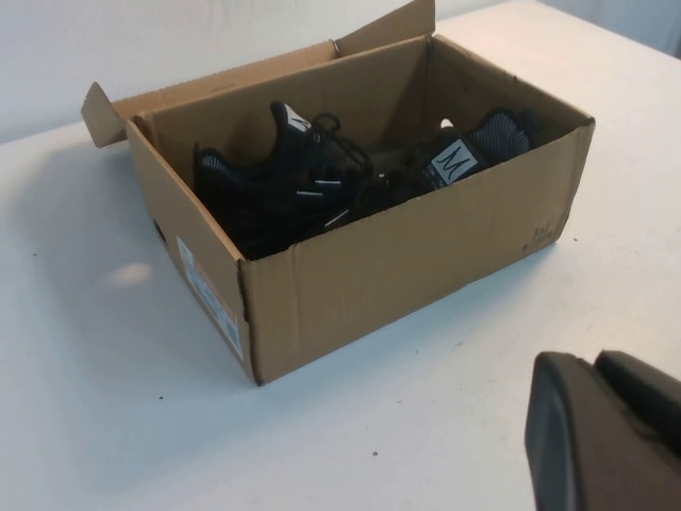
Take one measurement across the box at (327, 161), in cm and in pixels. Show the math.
Actual size ≈ 33.4 cm
Opposite edges: (163, 242), (508, 73)
Size in the image = √((508 − 163)² + (242 − 73)²) = 384 px
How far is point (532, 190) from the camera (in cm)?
51.7
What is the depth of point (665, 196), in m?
0.648
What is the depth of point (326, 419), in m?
0.458
